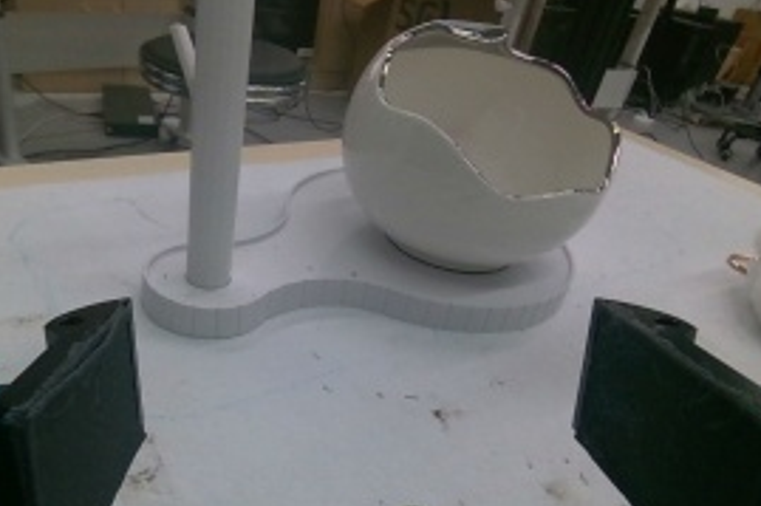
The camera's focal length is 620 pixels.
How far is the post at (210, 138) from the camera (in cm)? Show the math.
True size ~ 2.0 cm
Edge pixels: (191, 137), (241, 140)
Size in pixels = sqrt((241 - 191)**2 + (140 - 137)**2) = 50 px
Depth = focal length * true size / size in pixels = 620 * 2.0 / 50 = 24.8 cm
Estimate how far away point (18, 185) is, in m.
0.352
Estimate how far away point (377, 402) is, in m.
0.250
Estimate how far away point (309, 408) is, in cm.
24.1
